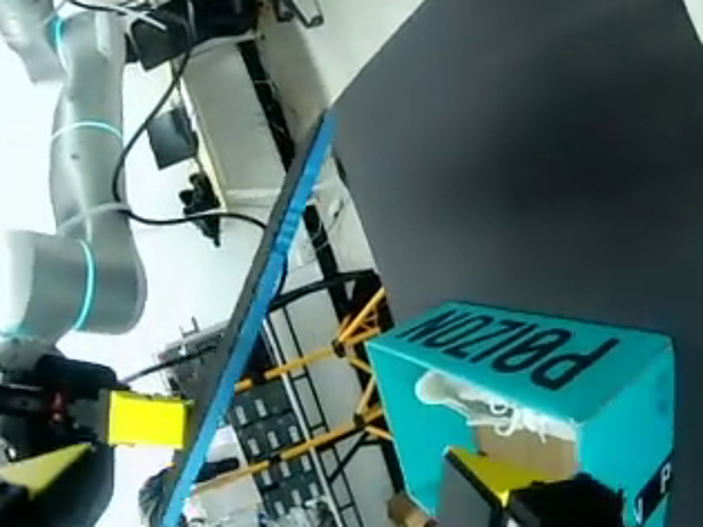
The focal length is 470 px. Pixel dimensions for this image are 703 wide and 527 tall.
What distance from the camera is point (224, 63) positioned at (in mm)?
3151

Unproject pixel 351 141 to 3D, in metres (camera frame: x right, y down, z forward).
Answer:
(0.005, -0.225, 0.857)

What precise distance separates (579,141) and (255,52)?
3311 millimetres

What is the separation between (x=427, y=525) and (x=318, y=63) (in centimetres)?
286.2

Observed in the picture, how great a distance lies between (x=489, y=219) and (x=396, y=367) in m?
0.262

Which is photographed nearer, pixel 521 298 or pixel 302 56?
pixel 521 298

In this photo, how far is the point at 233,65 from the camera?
317.4 cm

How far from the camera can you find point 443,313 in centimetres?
68.2

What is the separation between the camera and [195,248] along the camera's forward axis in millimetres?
2948

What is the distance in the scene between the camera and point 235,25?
2128 millimetres

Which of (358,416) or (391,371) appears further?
(358,416)

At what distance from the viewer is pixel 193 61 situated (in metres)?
3.065

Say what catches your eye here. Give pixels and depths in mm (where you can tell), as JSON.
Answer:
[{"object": "blue strip", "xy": [239, 349]}, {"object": "teal shoebox", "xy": [541, 371], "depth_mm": 408}]

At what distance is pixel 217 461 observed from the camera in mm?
2405

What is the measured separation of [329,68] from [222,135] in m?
1.071

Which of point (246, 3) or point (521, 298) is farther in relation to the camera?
point (246, 3)

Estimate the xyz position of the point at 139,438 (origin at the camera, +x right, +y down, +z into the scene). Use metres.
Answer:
(-0.098, 0.084, 0.195)

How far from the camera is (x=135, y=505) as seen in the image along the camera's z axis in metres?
2.754
